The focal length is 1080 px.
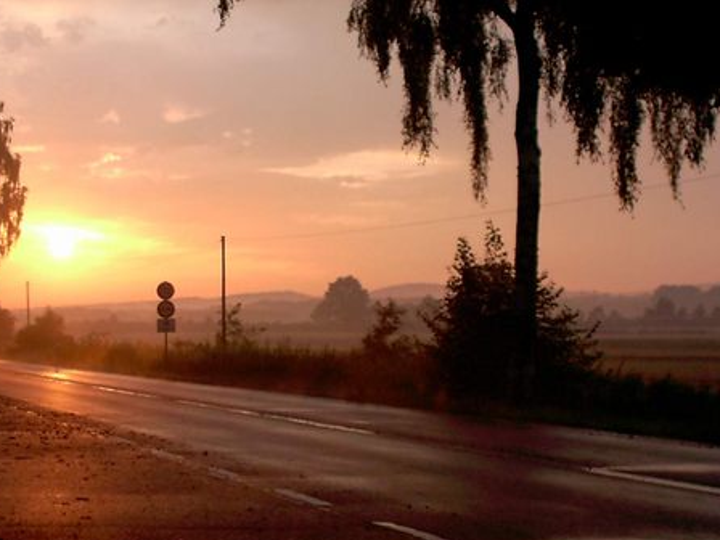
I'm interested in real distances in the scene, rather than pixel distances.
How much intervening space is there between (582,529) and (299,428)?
9.00 metres

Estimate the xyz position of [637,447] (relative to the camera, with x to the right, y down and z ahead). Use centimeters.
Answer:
(357, 230, 1424)

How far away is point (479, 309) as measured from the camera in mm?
23168

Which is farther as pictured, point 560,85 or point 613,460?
point 560,85

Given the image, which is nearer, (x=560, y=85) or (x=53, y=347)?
(x=560, y=85)

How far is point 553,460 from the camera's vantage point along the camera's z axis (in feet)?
41.0

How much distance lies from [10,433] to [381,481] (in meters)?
7.01

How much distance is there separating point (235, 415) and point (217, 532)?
11.5 m

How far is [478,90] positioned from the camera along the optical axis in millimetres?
21532

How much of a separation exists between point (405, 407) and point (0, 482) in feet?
40.2

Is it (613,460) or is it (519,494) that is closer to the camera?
(519,494)

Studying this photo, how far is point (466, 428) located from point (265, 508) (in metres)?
8.21

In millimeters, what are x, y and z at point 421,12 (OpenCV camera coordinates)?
(1168, -4954, 21286)

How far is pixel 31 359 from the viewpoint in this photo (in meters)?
53.4

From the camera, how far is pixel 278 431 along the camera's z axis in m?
16.2

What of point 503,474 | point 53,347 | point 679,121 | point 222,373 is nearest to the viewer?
point 503,474

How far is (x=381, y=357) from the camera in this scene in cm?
2791

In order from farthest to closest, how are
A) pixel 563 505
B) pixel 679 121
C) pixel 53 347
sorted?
1. pixel 53 347
2. pixel 679 121
3. pixel 563 505

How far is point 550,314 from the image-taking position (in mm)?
22777

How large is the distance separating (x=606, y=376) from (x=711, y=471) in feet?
33.3

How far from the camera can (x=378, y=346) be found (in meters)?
28.6

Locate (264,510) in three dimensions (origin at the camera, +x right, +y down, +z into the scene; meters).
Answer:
(-0.78, 1.98, 8.80)

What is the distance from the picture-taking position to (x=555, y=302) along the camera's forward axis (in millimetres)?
22575
